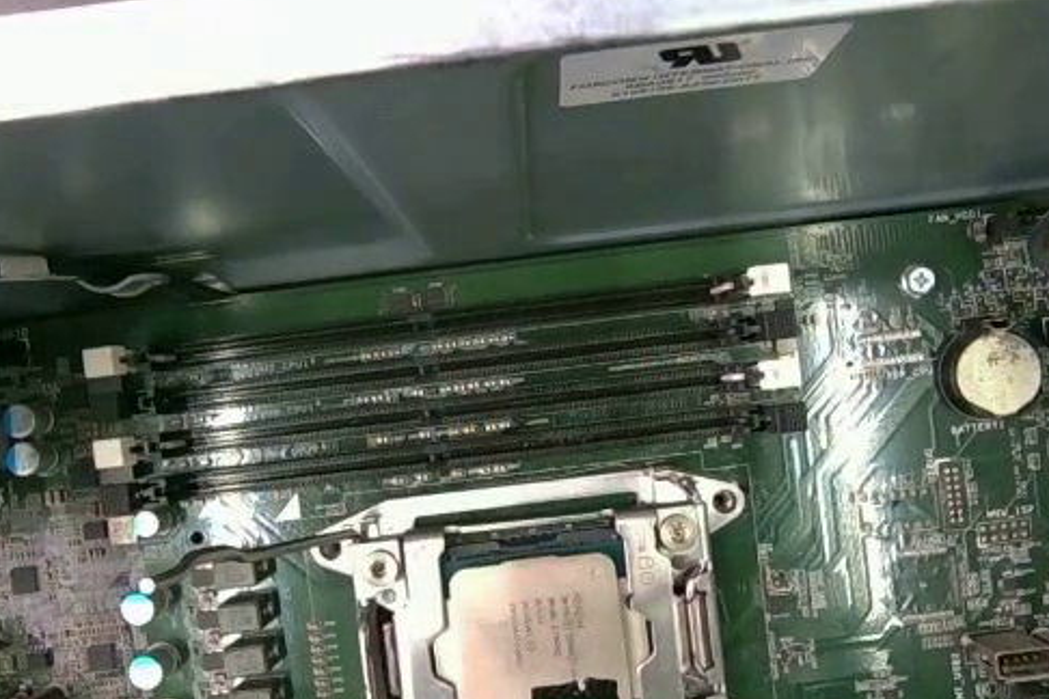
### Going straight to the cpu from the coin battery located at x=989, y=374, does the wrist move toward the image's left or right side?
left

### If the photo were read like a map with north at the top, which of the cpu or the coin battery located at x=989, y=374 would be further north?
the coin battery

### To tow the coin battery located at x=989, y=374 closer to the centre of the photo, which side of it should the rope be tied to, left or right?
left

